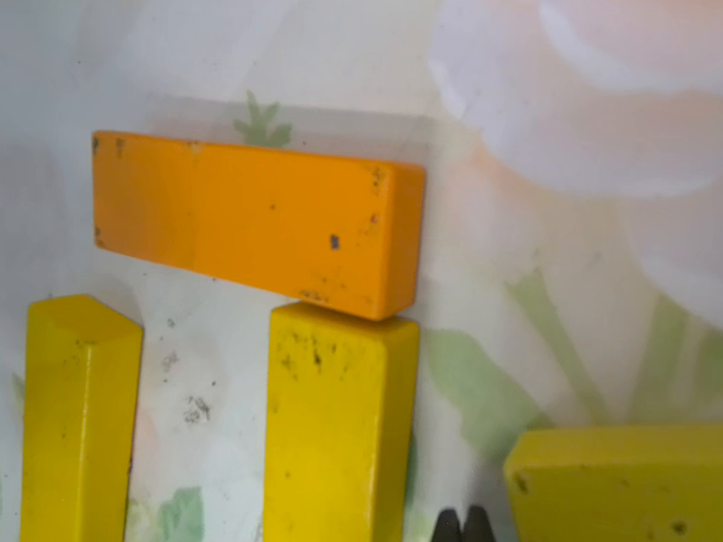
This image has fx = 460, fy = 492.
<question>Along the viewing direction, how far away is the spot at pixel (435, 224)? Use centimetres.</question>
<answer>Approximately 9.6cm.</answer>
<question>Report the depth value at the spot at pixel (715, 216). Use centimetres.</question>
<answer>Maybe 6.5cm.</answer>
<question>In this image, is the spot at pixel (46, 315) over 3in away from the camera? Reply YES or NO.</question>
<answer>YES</answer>
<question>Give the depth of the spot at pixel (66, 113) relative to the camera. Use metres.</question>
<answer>It's 0.160m away.</answer>
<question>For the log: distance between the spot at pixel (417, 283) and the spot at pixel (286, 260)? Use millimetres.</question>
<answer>Close to 28mm.</answer>
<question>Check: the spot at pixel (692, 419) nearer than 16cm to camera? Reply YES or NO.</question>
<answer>YES</answer>
